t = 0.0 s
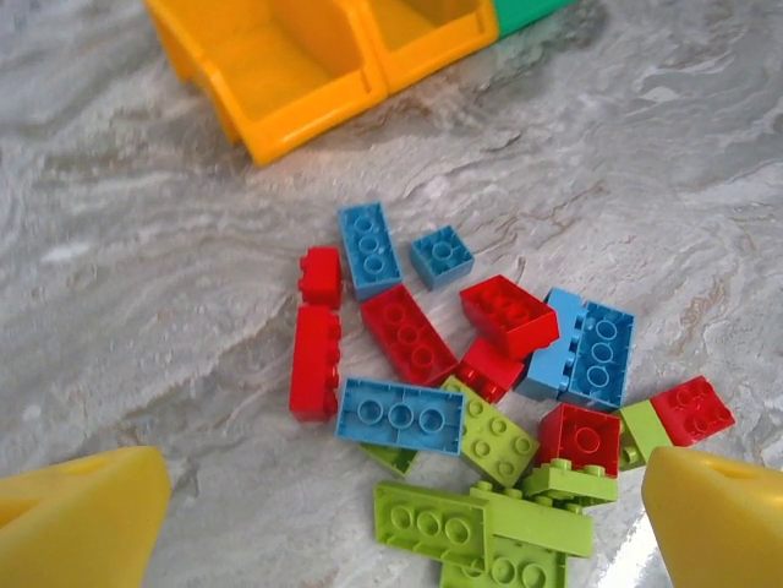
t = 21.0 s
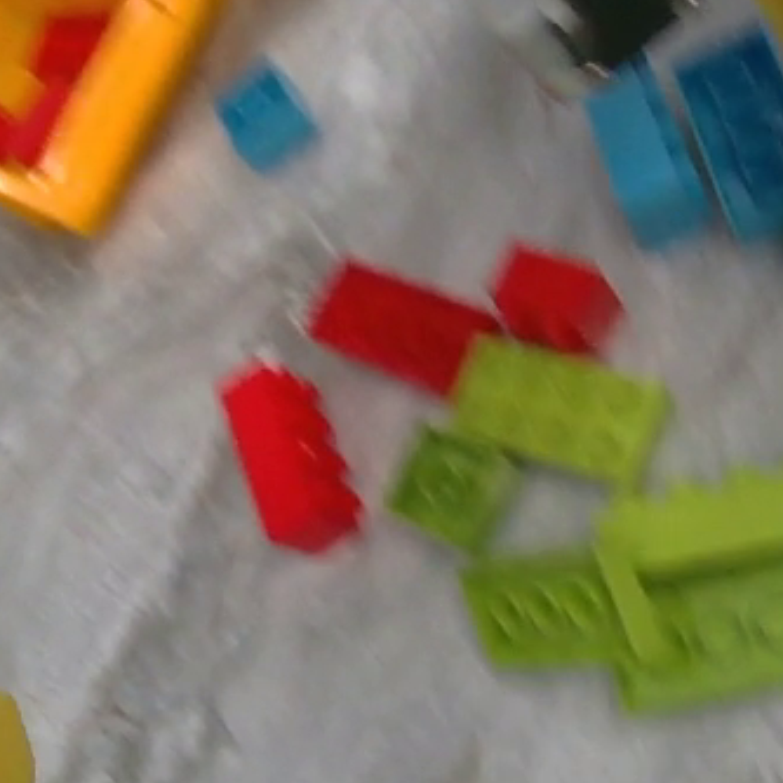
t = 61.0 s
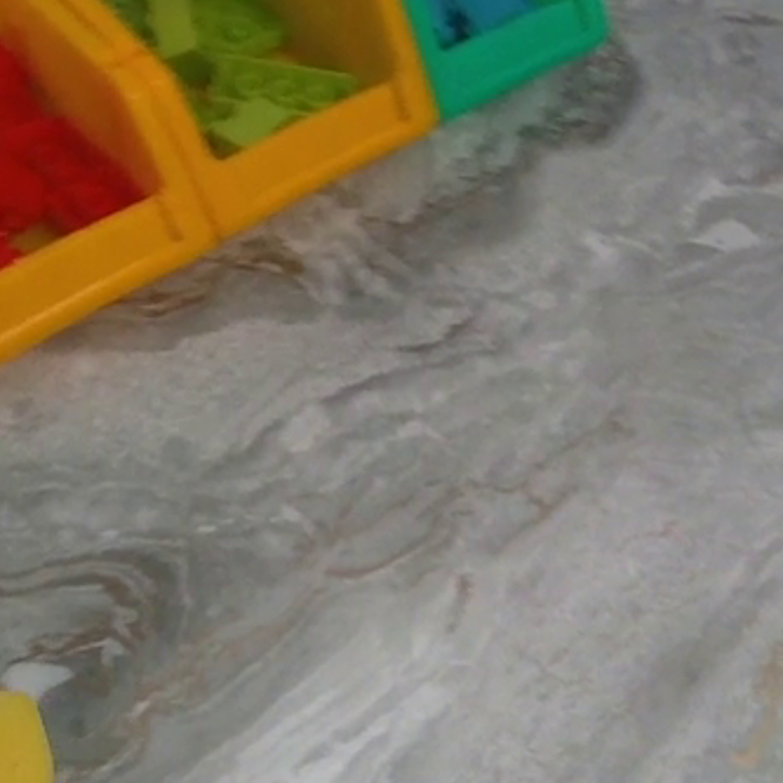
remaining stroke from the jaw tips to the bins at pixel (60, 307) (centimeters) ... 25.4
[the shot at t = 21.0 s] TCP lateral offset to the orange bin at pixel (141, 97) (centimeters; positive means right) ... -14.7
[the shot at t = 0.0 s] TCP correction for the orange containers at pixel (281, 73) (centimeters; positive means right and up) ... [-10.8, 6.6]
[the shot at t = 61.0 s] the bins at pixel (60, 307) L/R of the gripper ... left
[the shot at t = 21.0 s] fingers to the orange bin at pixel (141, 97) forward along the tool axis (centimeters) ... 34.5
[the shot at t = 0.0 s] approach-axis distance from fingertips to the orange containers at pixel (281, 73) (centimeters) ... 39.4
